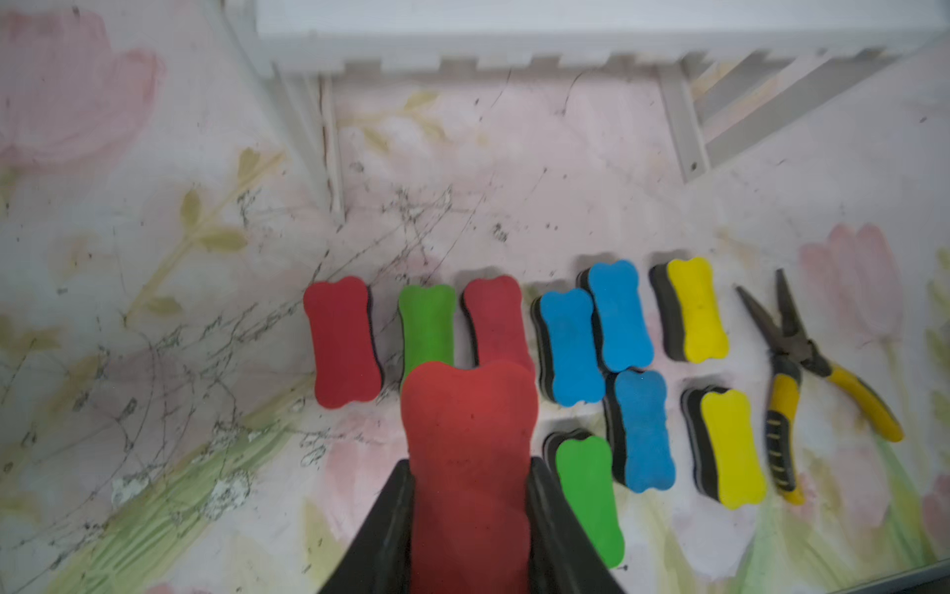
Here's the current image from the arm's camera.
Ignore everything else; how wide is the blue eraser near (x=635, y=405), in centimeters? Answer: 3.8 cm
